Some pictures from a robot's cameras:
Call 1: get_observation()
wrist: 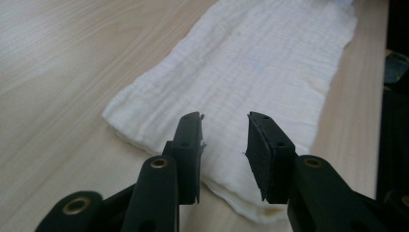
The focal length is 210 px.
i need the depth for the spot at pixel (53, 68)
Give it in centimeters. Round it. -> About 17 centimetres.
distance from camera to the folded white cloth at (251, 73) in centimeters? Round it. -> Estimated at 20 centimetres.
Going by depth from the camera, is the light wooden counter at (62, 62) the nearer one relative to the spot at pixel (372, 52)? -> Yes.
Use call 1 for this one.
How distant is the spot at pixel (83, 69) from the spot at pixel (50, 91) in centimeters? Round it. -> I get 3 centimetres.
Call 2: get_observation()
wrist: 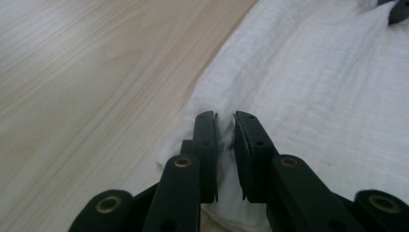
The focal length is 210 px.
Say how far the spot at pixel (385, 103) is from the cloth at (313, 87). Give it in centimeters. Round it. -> 4 centimetres or so.
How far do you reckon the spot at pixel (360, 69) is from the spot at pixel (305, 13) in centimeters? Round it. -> About 6 centimetres apart.
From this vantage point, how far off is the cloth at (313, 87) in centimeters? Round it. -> It's roughly 12 centimetres from the lens.
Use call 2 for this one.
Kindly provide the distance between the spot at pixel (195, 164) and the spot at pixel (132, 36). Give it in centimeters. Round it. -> ~12 centimetres
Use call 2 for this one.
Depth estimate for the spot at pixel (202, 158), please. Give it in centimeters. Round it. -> Roughly 7 centimetres.
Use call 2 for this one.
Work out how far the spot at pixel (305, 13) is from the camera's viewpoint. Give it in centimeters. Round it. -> 17 centimetres from the camera.
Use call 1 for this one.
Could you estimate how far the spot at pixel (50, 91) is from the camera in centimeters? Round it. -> It's about 16 centimetres away.
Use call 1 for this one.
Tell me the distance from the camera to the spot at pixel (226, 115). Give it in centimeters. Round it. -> I'd estimate 17 centimetres.
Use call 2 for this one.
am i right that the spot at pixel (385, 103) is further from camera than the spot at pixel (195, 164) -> Yes.
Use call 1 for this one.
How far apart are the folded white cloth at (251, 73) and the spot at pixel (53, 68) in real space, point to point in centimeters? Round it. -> It's about 17 centimetres.
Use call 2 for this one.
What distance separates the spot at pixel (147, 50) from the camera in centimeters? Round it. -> The camera is 14 centimetres from the spot at pixel (147, 50).
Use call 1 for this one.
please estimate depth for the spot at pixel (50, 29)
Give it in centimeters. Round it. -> The depth is 19 centimetres.
